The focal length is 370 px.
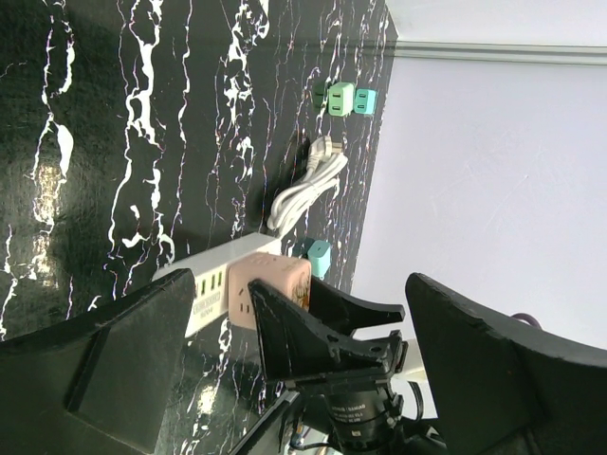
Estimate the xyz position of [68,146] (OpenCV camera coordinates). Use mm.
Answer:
(-129, -46, 200)

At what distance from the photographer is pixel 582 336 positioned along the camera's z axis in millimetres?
807

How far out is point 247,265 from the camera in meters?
0.322

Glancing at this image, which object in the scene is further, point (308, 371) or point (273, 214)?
point (273, 214)

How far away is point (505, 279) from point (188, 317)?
0.875 m

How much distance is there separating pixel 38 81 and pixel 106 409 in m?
0.172

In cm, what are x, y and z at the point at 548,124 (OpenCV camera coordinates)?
(52.5, -22.9, 78.7)

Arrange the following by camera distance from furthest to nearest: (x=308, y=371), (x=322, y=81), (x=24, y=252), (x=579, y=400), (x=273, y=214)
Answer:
(x=322, y=81) > (x=273, y=214) > (x=308, y=371) > (x=24, y=252) > (x=579, y=400)

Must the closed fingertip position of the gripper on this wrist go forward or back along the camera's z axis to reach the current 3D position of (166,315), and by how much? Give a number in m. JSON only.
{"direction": "back", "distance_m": 0.031}

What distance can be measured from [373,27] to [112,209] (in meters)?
0.597

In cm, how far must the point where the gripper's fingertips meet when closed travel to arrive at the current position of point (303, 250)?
42.2

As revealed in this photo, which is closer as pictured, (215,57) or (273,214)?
(215,57)

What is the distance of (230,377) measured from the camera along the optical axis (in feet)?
1.431

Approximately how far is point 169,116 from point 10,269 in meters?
0.138

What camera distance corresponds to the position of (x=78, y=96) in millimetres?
199

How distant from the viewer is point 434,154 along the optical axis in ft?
2.871

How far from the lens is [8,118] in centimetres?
17.1

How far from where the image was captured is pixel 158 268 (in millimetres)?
285

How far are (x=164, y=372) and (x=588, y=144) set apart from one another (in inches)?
36.92

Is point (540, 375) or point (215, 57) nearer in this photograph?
point (540, 375)

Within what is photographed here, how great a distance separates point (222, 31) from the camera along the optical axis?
0.294m

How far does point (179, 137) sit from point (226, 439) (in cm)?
37.8

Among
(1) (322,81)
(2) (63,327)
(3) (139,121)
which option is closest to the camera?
(2) (63,327)

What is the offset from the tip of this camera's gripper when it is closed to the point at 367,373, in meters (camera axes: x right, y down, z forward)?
(0.045, 0.079, 0.105)

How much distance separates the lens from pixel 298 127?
0.458 metres

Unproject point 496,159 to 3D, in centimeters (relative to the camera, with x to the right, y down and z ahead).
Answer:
(43.3, -16.1, 83.0)

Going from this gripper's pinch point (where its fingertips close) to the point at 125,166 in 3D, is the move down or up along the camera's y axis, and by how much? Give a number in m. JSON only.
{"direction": "up", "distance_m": 0.061}
